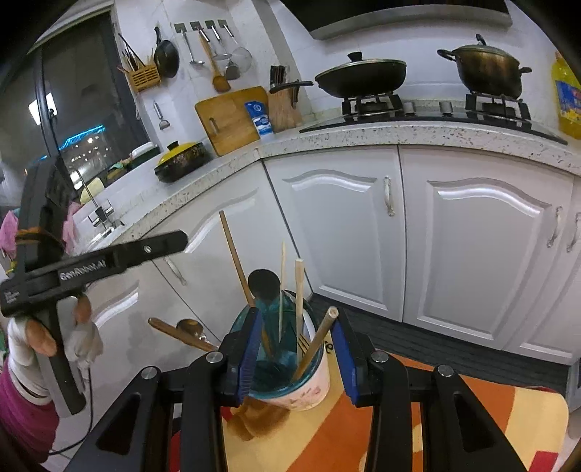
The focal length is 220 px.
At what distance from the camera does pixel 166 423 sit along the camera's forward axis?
0.055m

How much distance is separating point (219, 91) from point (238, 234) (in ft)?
2.316

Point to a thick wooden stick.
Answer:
(316,341)

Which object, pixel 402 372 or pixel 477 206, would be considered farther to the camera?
pixel 477 206

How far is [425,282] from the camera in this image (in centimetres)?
59.6

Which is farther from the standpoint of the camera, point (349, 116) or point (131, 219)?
point (349, 116)

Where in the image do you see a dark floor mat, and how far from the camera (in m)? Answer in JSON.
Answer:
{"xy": [436, 349], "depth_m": 0.655}

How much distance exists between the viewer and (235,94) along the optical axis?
814 millimetres

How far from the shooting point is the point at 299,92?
2.942 ft

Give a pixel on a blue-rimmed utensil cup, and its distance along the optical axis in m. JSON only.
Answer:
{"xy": [291, 381], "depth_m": 0.204}

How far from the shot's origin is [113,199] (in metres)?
0.761

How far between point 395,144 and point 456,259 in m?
0.333

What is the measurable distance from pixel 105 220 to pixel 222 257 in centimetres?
55.9

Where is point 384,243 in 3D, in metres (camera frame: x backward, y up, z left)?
(-0.615, 0.041, -0.269)

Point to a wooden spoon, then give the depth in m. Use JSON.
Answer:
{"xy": [182, 334], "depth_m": 0.199}

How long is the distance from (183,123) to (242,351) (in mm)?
1208

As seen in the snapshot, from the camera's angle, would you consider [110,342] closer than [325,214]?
Yes

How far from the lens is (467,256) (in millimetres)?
445

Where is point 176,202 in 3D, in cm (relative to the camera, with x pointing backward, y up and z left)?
(-50.3, 14.1, 29.6)

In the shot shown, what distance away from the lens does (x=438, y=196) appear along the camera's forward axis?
416 millimetres

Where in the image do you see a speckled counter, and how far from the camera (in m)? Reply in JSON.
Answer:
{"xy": [399, 134], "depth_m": 0.367}

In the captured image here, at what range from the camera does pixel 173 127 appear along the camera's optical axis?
876 millimetres
